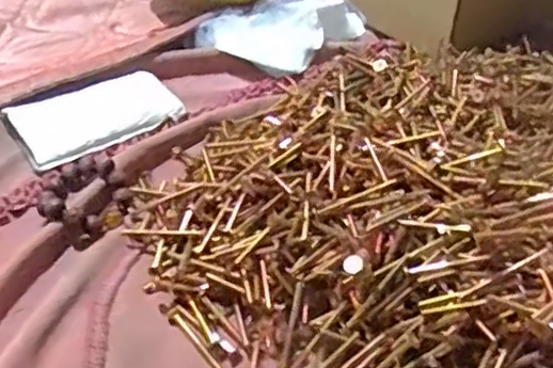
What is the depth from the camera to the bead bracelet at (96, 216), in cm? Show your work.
Opposite edges: (38, 213), (115, 164)
Actual size parallel to the image plane ≈ 7.9 cm
Size in pixels = √((115 − 38)² + (213 − 164)²) = 91 px
Focal length ≈ 700 px
Depth = focal length × actual size ÷ size in pixels = 700 × 7.9 ÷ 91 = 60.8 cm
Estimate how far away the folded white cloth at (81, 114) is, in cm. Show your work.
Opposite edges: (17, 142), (171, 91)
Actual size parallel to the image plane ≈ 16.4 cm
Size in pixels = √((171 − 17)² + (142 − 91)²) = 162 px
Depth = focal length × actual size ÷ size in pixels = 700 × 16.4 ÷ 162 = 70.9 cm
